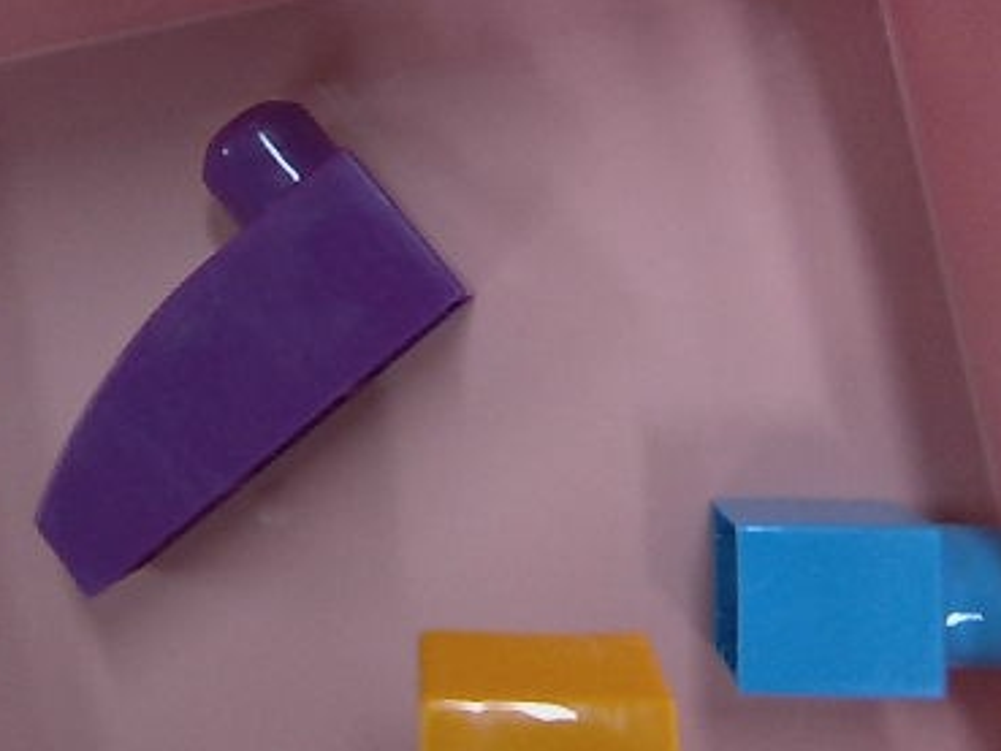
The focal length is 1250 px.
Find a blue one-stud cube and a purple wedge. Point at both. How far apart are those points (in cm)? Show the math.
Blue one-stud cube: at (828, 603), depth ≈ 23.4 cm
Purple wedge: at (240, 370), depth ≈ 24.7 cm
Difference in the image plane ≈ 12.0 cm
Depth difference = 24.7 - 23.4 = 1.3 cm
Straight-line distance = sqrt(difference in the image plane^2 + depth difference^2) = sqrt(12.0^2 + 1.3^2) = 12.1 cm
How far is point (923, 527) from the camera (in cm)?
23.5
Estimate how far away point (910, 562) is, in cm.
23.3
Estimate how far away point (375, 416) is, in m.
0.28
